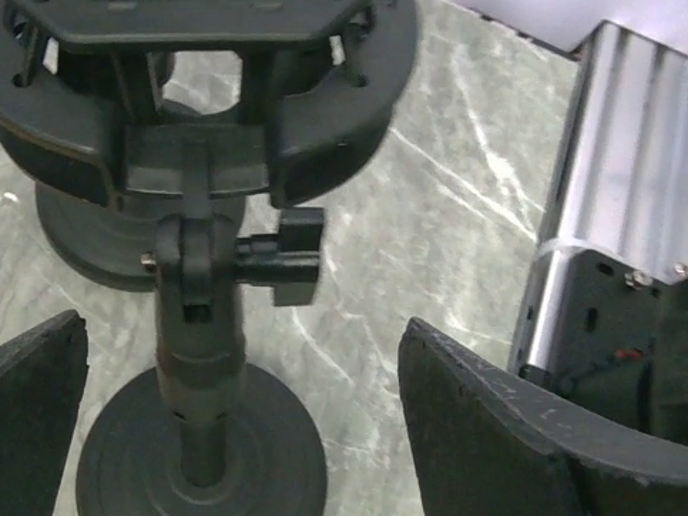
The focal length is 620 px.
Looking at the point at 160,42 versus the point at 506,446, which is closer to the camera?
the point at 506,446

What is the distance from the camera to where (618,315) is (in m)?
0.37

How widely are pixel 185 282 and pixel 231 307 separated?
15 millimetres

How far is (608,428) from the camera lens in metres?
0.09

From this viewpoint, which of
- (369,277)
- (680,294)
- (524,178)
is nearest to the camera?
(680,294)

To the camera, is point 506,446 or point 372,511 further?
point 372,511

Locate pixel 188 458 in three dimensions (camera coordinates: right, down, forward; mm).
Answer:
(-60, 77, 232)

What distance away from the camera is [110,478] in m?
0.25

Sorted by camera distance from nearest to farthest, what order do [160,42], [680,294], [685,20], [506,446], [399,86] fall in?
[506,446] → [160,42] → [399,86] → [680,294] → [685,20]

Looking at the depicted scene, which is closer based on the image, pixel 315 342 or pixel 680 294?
pixel 680 294

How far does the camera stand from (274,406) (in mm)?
286

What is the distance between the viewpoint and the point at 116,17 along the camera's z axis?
112mm

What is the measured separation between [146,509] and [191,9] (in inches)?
8.56

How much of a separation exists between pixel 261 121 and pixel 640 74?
401 mm

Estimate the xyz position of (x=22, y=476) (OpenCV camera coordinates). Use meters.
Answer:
(-0.057, 0.039, 0.103)

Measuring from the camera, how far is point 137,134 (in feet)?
0.43

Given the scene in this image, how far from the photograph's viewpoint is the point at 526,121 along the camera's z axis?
417 mm

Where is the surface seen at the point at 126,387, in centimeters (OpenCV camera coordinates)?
(-10.0, 5.9, 27.1)

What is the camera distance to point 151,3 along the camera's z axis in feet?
0.38

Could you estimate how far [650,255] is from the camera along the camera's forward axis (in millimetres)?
405

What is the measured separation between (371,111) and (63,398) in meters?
0.09

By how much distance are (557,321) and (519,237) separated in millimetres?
55
